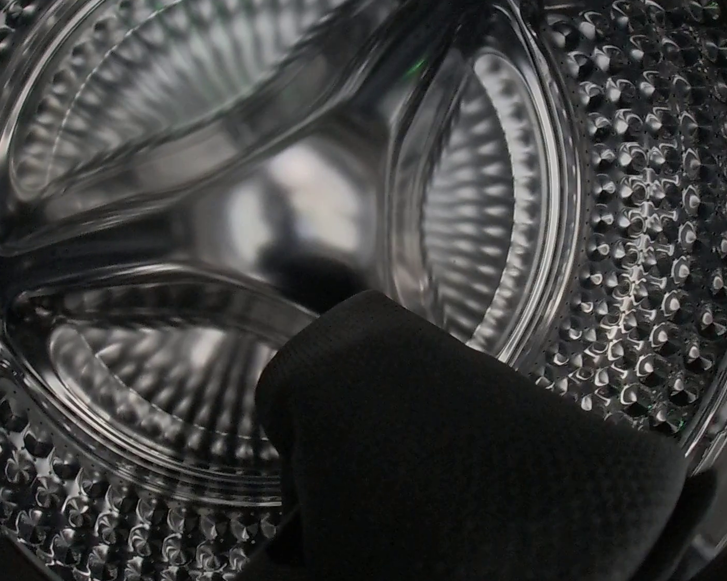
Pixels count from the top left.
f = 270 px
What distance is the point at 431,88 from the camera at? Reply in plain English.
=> The point at 431,88 appears at a camera distance of 0.140m.
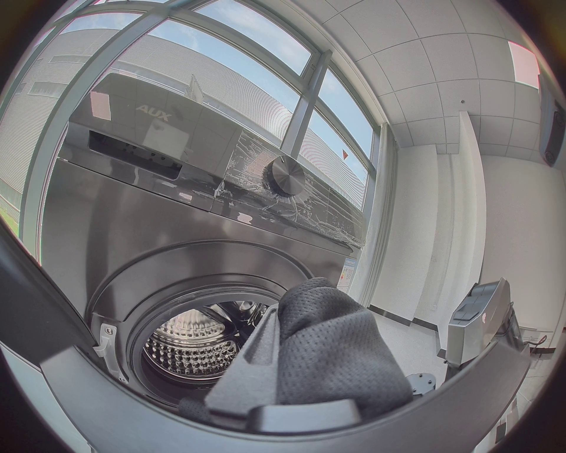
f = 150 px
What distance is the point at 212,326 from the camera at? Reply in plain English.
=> The point at 212,326 appears at a camera distance of 0.462m.
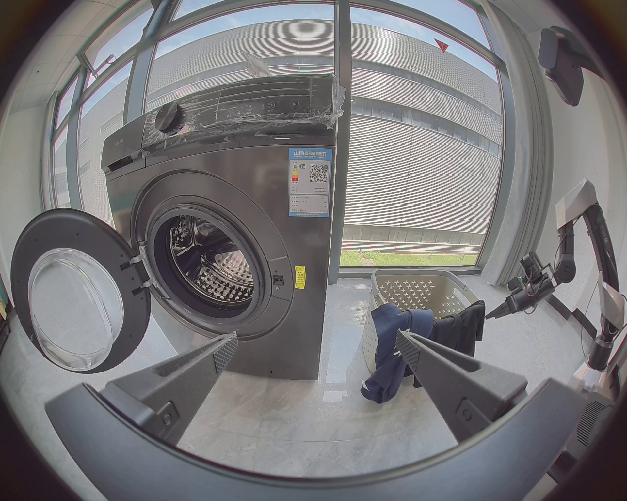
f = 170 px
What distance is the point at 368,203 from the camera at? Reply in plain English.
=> The point at 368,203 appears at a camera distance of 1.035m.
